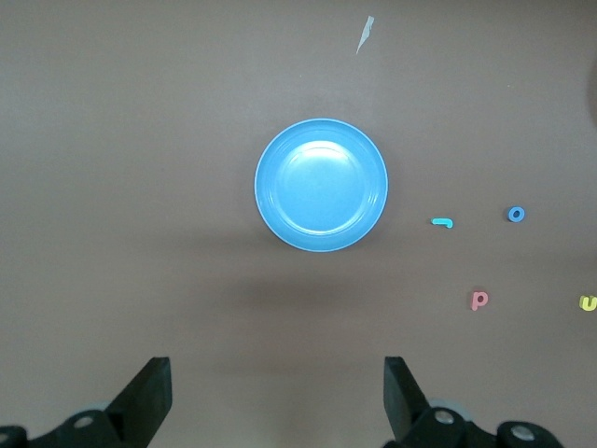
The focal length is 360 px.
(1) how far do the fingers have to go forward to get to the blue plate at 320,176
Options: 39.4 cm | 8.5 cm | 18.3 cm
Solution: 39.4 cm
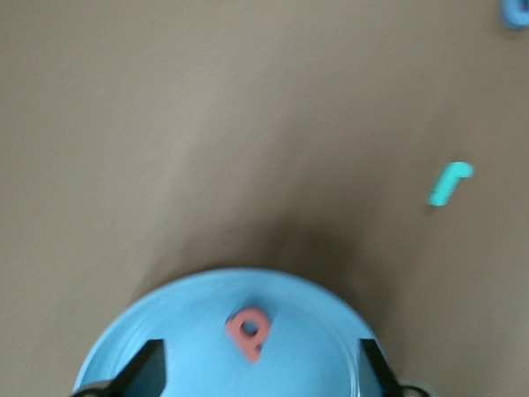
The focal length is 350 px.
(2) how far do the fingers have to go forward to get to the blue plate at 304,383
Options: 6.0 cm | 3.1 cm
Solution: 6.0 cm
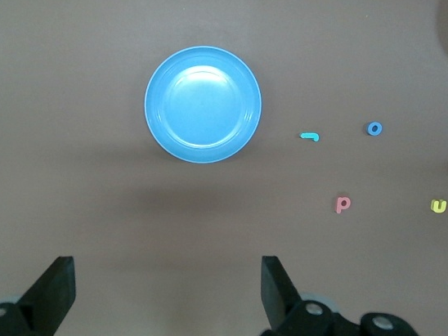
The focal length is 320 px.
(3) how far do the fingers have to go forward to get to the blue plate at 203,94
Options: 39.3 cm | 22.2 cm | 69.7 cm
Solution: 39.3 cm
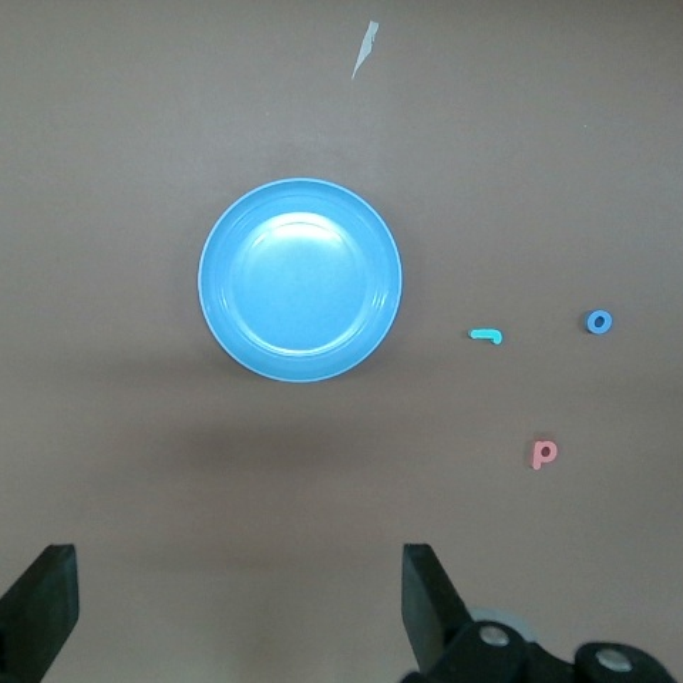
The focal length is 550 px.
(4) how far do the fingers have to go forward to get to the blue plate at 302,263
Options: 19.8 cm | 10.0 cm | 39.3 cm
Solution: 39.3 cm
